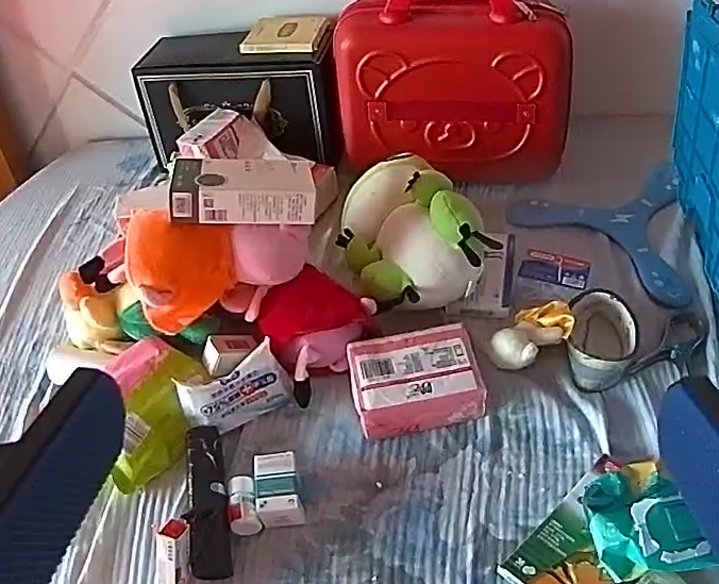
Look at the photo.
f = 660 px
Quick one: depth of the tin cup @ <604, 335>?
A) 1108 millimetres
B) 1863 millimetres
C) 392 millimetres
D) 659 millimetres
D
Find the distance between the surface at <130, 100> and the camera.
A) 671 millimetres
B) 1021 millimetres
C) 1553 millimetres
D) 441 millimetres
B
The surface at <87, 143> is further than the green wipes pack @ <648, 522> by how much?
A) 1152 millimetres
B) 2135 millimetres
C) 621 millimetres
C
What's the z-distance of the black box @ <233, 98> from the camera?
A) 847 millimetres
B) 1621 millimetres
A
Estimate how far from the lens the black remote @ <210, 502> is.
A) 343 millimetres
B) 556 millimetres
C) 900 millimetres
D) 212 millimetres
B
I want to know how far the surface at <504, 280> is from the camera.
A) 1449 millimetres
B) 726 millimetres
B
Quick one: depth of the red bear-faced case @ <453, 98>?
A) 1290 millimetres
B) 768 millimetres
B
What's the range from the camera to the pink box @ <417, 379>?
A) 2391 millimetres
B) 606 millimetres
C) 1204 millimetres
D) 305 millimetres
B
